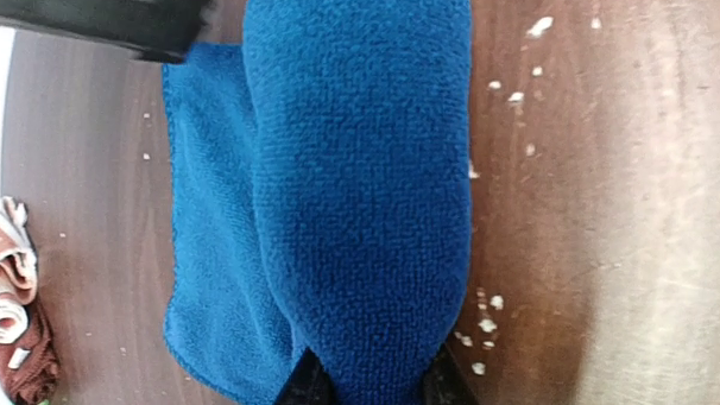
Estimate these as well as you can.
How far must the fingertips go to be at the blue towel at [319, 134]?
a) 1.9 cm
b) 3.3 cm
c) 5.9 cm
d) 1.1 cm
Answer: c) 5.9 cm
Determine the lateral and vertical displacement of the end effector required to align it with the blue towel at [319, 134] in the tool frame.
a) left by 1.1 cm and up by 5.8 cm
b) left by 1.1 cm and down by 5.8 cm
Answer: a) left by 1.1 cm and up by 5.8 cm
